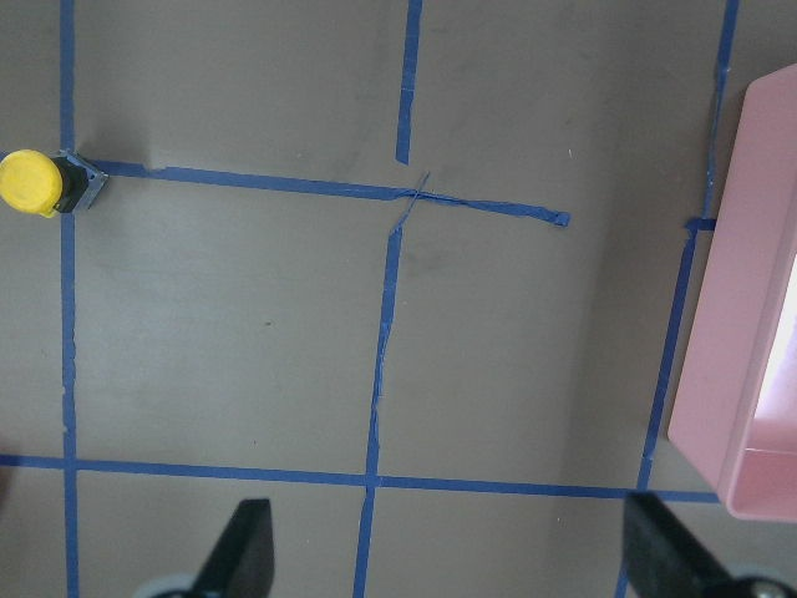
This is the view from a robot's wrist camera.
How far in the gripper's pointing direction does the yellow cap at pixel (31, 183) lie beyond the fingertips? 20.1 cm
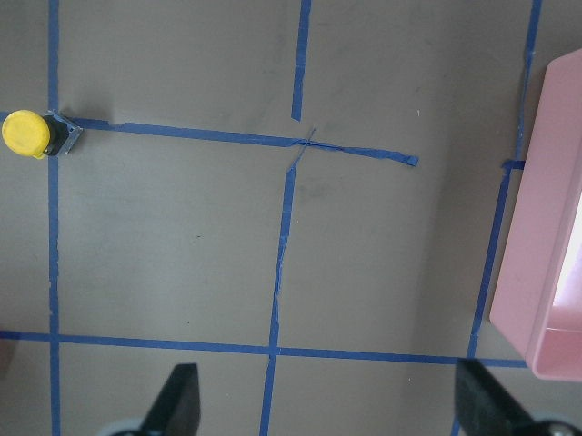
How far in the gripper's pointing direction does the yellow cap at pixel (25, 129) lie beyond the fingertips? 20.3 cm
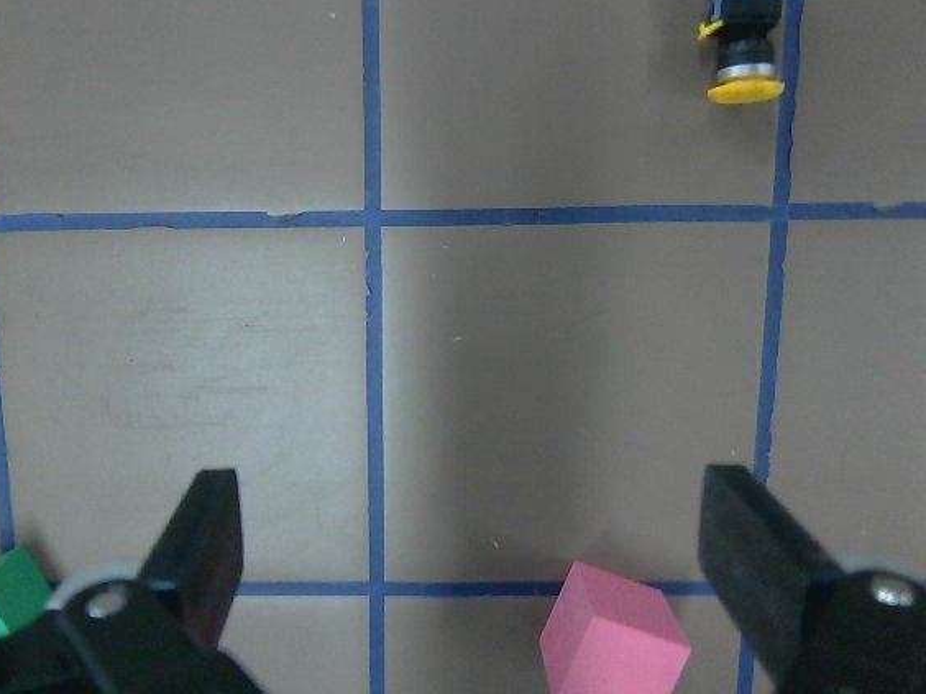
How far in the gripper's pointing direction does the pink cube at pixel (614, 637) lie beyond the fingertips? 23.5 cm
